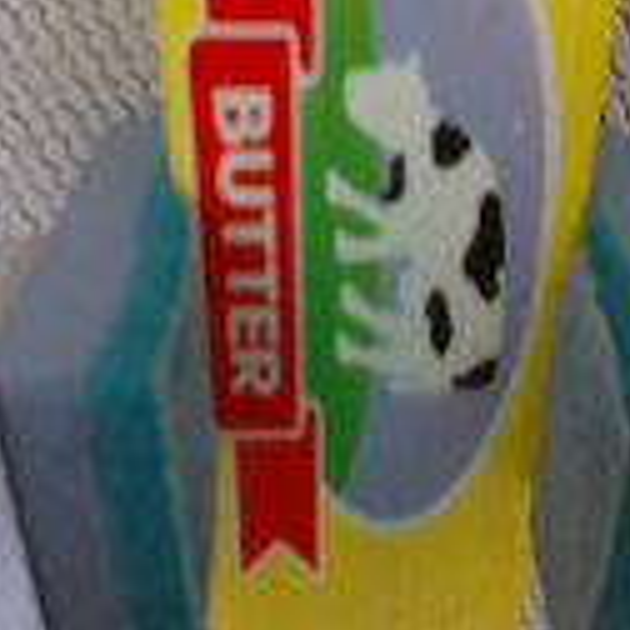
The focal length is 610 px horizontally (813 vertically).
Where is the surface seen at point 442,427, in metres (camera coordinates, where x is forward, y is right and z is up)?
(0.056, 0.012, -0.008)

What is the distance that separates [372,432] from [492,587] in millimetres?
19

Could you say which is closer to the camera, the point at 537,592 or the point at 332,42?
the point at 332,42

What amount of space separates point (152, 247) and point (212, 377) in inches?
0.41

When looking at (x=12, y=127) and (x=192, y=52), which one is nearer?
(x=192, y=52)

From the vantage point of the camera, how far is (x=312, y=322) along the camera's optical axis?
5.2 centimetres

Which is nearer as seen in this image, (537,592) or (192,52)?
(192,52)

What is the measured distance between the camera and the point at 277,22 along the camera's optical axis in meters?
0.04

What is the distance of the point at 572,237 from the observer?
0.05 metres

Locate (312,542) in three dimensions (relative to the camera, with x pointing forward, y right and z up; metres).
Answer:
(0.060, 0.000, -0.017)

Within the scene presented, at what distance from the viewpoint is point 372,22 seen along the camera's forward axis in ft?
0.14

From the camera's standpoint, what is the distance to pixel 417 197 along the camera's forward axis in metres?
0.05

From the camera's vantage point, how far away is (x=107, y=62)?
0.06m

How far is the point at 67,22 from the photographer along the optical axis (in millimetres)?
63

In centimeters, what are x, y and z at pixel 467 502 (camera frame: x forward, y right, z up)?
(5.9, 1.5, -1.4)

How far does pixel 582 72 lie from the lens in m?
0.04

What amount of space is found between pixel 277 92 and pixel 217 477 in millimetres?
29

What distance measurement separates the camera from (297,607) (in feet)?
0.21

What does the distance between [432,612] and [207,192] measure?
0.131 feet

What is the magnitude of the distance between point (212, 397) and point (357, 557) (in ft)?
0.06
